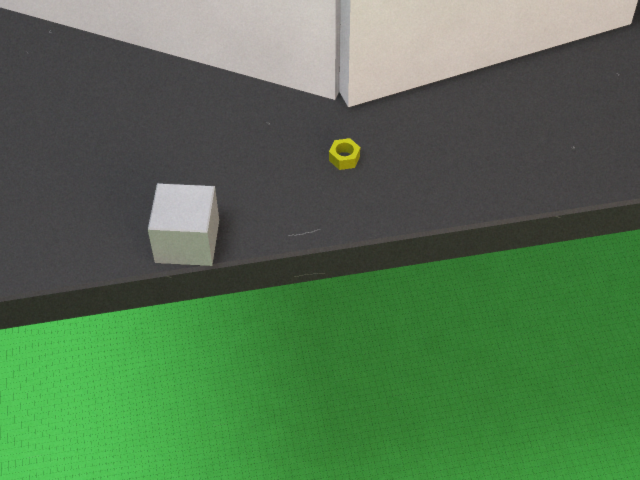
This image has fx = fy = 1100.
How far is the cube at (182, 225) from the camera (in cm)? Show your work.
Real size ≈ 4.2 cm
Edge pixels: (181, 263), (185, 185)
Size in pixels = sqrt((185 - 181)^2 + (263 - 185)^2) = 78 px
Distance = focal length * real size / size in pixels = 1100 * 4.2 / 78 = 59.2 cm
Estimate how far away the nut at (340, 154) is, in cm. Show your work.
Real size ≈ 1.7 cm
Edge pixels: (329, 154), (359, 154)
Size in pixels = 359 - 329 = 30 px
Distance = focal length * real size / size in pixels = 1100 * 1.7 / 30 = 62.3 cm
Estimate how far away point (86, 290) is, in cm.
59.7
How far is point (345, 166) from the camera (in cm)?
64.0
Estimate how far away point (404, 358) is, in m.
1.645
